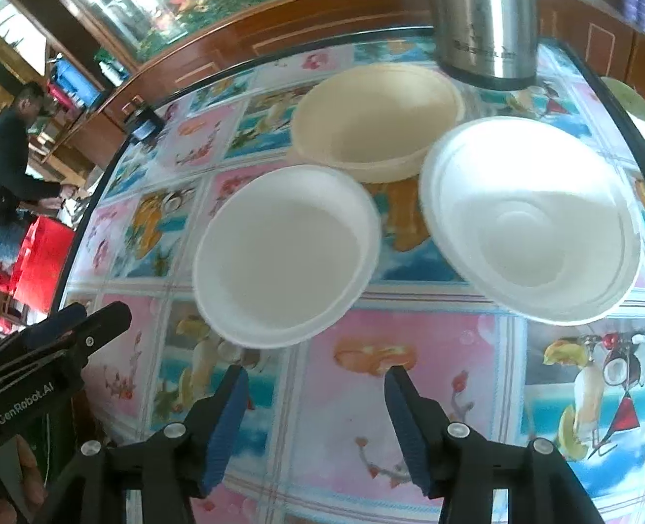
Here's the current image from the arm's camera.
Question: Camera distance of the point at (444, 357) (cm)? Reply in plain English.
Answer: Along the camera's viewing axis, the point at (444, 357) is 17.0 centimeters out.

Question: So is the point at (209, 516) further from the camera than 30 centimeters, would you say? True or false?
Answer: False.

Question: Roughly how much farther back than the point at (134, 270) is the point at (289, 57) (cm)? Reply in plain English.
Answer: Along the optical axis, the point at (289, 57) is offset behind the point at (134, 270) by 9.4 centimeters.

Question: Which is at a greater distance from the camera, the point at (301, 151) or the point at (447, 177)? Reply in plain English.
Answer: Of the point at (301, 151) and the point at (447, 177), the more distant from the viewpoint is the point at (301, 151).

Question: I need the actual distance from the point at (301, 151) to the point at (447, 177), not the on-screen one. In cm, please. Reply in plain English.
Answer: The 3D distance between the point at (301, 151) and the point at (447, 177) comes to 10.9 centimeters.

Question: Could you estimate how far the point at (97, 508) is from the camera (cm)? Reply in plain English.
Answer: The estimated depth of the point at (97, 508) from the camera is 3.6 centimeters.

